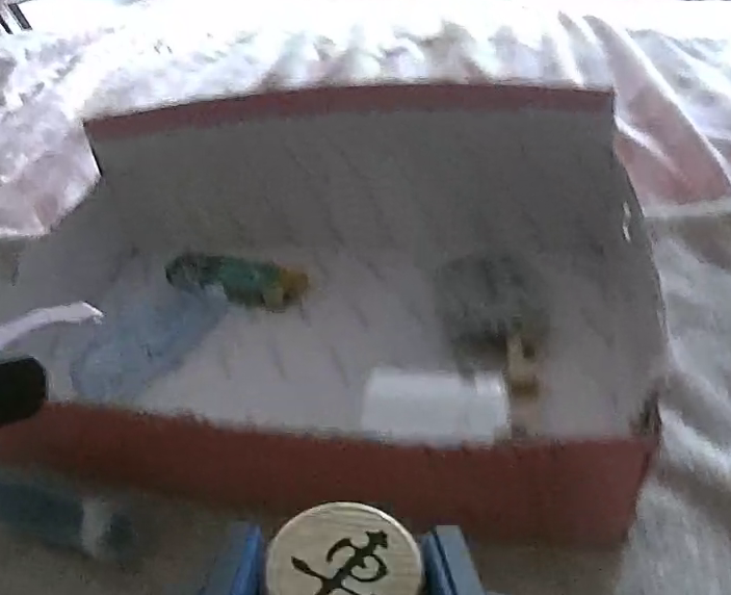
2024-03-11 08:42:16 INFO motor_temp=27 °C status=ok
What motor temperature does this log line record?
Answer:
The log line records a motor temperature of 27 °C.
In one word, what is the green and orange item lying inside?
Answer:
Box
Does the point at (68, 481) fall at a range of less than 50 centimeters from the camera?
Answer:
yes
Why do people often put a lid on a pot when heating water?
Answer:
A lid traps heat, so the water boils faster.
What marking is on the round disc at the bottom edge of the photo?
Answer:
A dark, swirling emblem
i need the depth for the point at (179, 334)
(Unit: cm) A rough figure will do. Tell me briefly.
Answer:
Close to 29 centimeters.
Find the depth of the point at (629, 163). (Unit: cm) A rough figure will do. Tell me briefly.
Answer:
About 37 centimeters.
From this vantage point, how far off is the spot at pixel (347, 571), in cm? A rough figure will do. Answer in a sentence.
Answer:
It's roughly 11 centimeters from the lens.
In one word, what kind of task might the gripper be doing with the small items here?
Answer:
Sorting
